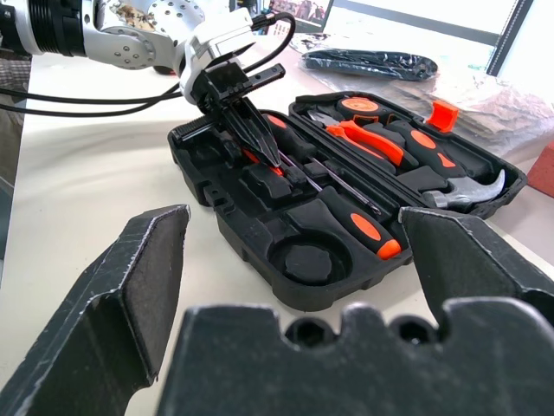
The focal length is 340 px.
> Tell which is farther away: the point at (84, 50) or the round empty well at (305, 260).
the point at (84, 50)
> What's the distance between the point at (499, 84) and the round empty well at (305, 260)?
roughly 0.518 meters
> Looking at this photo, what's the depth of the point at (27, 182)?
roughly 0.305 meters
> From this vantage point, how far off is the point at (499, 84)?
roughly 0.544 meters
